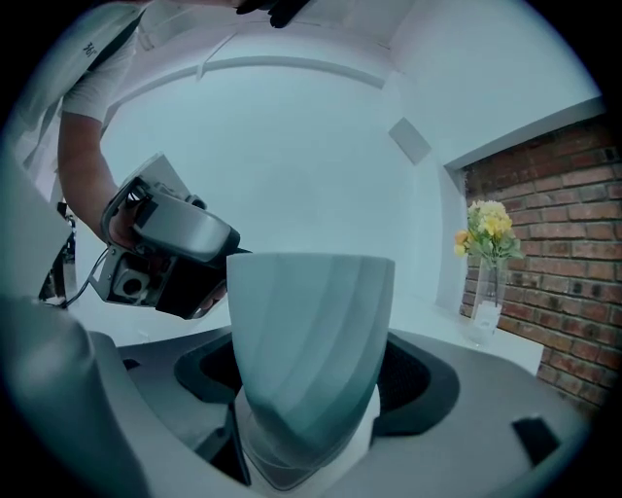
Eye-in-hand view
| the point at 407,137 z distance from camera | 55.6 cm |
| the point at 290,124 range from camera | 55.8 cm |
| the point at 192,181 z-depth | 50.4 cm |
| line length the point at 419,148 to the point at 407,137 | 8.1 cm |
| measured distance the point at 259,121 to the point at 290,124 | 15.1 cm |
